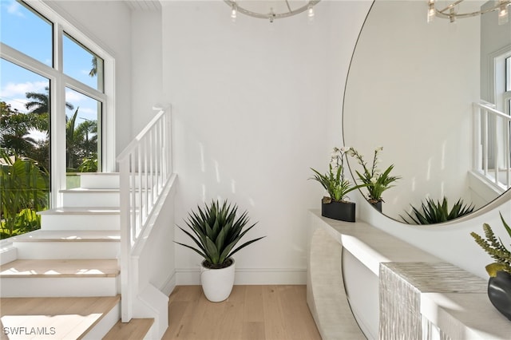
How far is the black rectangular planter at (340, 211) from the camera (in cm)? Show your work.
Edges: (321, 211), (355, 211)
Real size ≈ 24.8 cm
Size in the image = 355 - 321 = 34 px
Focal length ≈ 230 px
Depth = focal length · real size / size in the image = 230 · 24.8 / 34 = 167.8 cm
